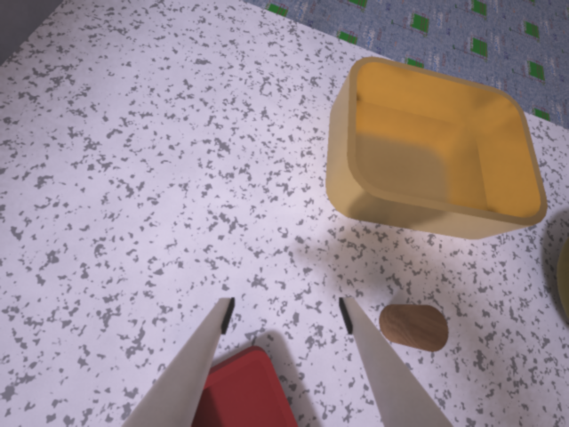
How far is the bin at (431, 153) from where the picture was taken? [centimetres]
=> 27.5 cm
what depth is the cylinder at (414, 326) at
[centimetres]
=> 17.4 cm
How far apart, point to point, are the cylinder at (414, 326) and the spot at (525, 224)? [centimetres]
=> 12.9 cm
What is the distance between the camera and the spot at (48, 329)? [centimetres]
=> 17.0 cm
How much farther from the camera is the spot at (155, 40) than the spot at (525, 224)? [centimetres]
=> 5.4 cm
